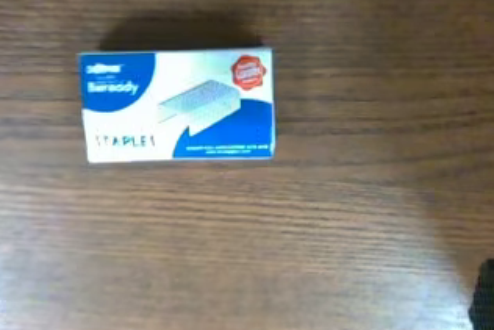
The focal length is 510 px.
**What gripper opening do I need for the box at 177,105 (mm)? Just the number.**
29

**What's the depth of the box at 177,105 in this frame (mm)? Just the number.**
136

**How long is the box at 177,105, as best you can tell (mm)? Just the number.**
51

